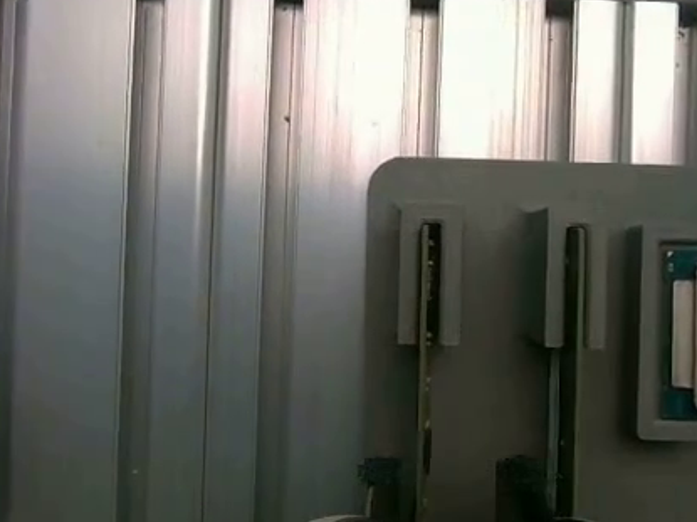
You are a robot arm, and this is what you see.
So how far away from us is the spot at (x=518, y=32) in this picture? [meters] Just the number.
0.190
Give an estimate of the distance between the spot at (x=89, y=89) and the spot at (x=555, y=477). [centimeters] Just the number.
16.9
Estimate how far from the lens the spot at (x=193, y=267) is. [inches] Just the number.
7.7
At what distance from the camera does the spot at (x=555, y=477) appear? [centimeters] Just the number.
17.1
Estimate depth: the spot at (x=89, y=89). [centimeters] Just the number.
19.6
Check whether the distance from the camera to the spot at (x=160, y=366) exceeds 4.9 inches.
yes
